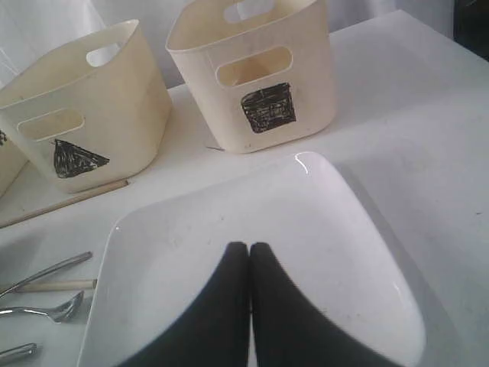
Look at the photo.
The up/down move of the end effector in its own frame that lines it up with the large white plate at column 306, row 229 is 0.097 m down.
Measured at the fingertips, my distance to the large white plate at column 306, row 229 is 0.228 m.
